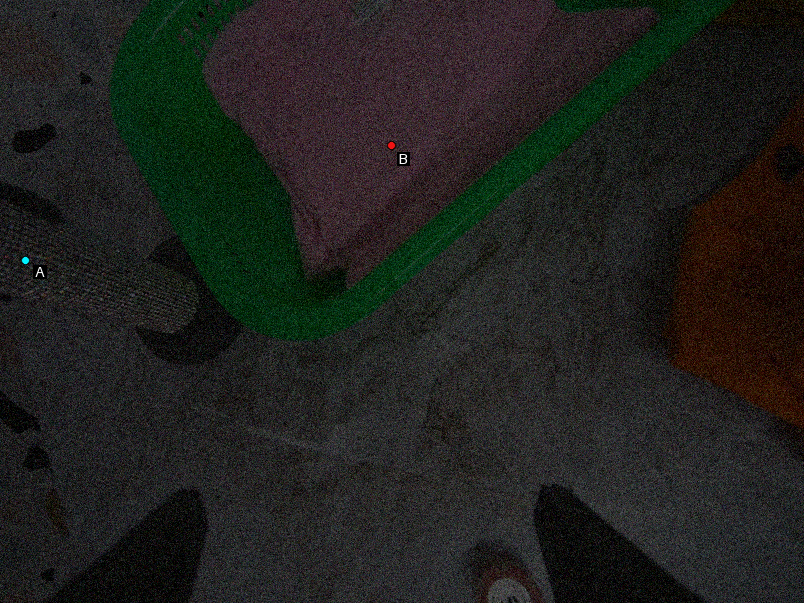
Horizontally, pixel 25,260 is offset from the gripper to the left.
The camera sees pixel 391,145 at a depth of 26 centimetres.
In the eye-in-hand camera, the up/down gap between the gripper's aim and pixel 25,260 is 4 centimetres up.
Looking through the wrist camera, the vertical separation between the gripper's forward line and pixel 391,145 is 8 centimetres up.
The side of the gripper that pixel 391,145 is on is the right.
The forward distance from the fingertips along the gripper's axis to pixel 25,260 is 7 centimetres.
